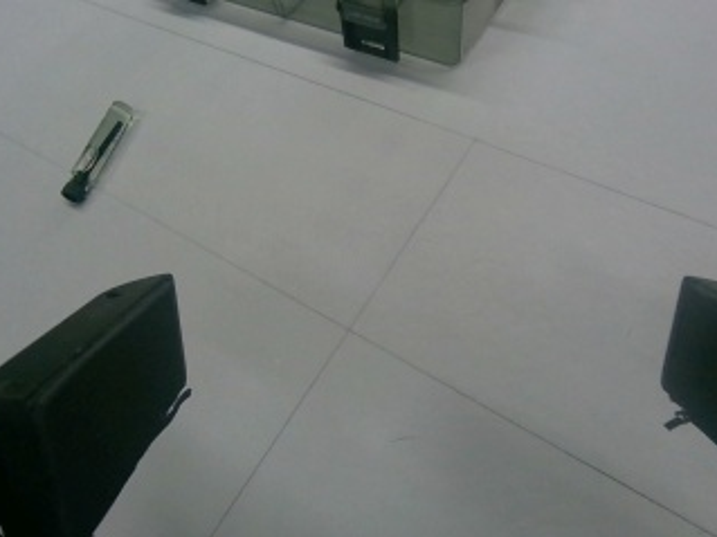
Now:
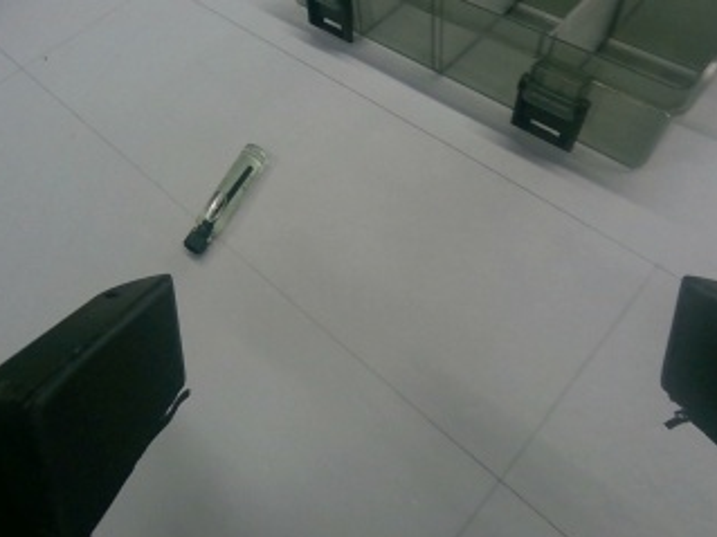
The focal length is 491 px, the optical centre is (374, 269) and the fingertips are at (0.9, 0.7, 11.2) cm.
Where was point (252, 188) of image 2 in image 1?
[124, 139]
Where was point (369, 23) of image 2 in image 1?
out of view
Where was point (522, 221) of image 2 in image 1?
[361, 125]
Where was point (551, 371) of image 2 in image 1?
[390, 237]
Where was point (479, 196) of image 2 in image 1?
[324, 112]
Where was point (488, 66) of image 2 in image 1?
[322, 3]
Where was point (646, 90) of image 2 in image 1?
out of view
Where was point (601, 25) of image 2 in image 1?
out of view
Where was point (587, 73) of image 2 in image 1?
out of view
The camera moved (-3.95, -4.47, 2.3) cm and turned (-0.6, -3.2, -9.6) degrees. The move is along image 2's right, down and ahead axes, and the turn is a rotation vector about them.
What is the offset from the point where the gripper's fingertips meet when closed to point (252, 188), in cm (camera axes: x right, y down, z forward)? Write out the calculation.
Same point in image 1: (124, 139)
Lens distortion: small
Corrected for the turn = (124, 139) rotated by (0.6, 3.2, 9.6) degrees = (182, 100)
Shift in y = 100 - 188 = -88 px
Pixels from centre = 100 - 269 = -169 px
Depth = (focal length * move down - pixels from centre * move ahead) / shift = (491 * (-4.47) - (-169) * 2.3) / (-88) = (-2194.77 - (-388.7)) / (-88) = -1806.07 / (-88) = 20.5 cm
Right of the camera = (x - centre x) * depth / focal length = (252 - 374) * 20.5 / 491 = -5.1 cm
Down from the camera = (y - centre y) * depth / focal length = (188 - 269) * 20.5 / 491 = -3.4 cm
From the fingertips = (right, down, depth) - fingertips = (-5.1, -3.4, 20.5) - (0.9, 0.7, 11.2) = (-6.0, -4.1, 9.3) cm
Between the fingers? no
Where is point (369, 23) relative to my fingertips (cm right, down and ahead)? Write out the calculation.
Same point in image 1: out of view, so can't triangulate
Estimated depth: about 22.8 cm
Right of the camera = (x - centre x) * depth / focal length = (369 - 374) * 22.8 / 491 = -0.2 cm
Down from the camera = (y - centre y) * depth / focal length = (23 - 269) * 22.8 / 491 = -11.4 cm
From the fingertips = (right, down, depth) - fingertips = (-0.2, -11.4, 22.8) - (0.9, 0.7, 11.2) = (-1.1, -12.1, 11.6) cm
Between the fingers? no
